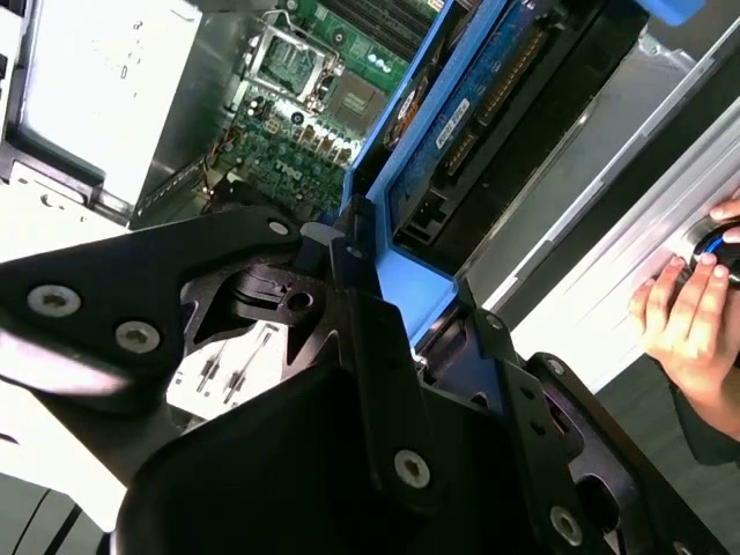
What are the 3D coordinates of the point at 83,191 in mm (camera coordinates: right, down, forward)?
(-178, -52, 283)

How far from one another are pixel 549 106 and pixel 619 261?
0.415 meters

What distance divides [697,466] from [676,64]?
212.9 centimetres

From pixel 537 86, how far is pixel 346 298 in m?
0.078

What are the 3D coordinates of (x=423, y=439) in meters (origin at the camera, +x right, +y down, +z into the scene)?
(0.009, 0.026, 0.071)

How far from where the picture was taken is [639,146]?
252 mm

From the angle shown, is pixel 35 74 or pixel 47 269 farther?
pixel 35 74

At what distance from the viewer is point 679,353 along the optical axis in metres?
0.480

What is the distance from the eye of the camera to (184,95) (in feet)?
0.908

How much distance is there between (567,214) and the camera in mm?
277

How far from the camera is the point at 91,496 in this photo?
0.065 metres

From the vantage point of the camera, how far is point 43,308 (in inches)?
2.51

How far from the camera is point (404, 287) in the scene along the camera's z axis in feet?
0.455

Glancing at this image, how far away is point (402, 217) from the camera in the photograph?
14.3 centimetres

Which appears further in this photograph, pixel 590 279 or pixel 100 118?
pixel 590 279

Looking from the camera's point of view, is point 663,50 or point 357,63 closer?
point 663,50

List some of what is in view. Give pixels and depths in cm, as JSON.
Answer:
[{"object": "disk", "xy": [463, 128], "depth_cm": 12.8}]
